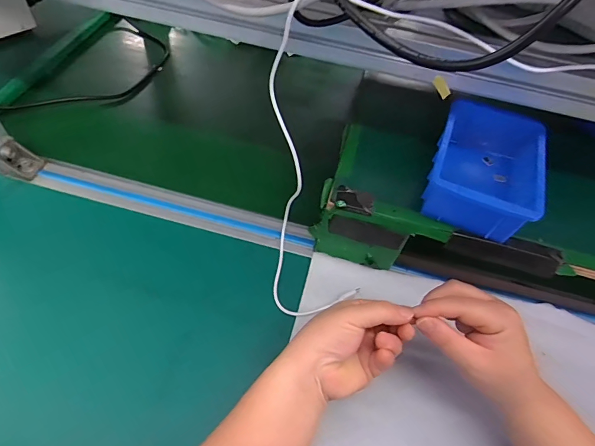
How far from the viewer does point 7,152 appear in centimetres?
49.0

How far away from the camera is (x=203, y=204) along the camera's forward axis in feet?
1.687

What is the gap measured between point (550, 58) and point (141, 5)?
428 millimetres

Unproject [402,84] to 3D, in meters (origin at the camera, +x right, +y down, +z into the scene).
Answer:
(0.120, -0.159, 0.449)

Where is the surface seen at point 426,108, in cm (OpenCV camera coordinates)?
(14.3, -12.7, 43.8)

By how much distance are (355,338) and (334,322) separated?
21 mm

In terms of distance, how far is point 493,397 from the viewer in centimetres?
32.0

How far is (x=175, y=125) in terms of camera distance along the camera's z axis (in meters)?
0.651

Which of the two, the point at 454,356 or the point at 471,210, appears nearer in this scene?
the point at 454,356

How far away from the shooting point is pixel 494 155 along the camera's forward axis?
447mm

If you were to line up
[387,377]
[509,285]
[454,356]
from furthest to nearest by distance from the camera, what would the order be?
1. [509,285]
2. [387,377]
3. [454,356]

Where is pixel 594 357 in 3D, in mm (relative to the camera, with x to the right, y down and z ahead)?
(328, 149, 437)

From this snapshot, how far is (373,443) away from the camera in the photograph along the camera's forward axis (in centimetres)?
35.7

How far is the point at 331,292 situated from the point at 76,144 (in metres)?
0.468

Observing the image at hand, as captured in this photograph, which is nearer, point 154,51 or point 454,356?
point 454,356

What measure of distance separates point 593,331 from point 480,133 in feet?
0.865

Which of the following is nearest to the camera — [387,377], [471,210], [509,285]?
[471,210]

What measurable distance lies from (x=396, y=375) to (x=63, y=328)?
361mm

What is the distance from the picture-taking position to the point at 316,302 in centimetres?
43.4

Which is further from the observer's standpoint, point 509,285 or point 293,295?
point 509,285

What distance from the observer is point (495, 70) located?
39.1cm

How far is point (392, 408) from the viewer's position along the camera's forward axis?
0.377 metres
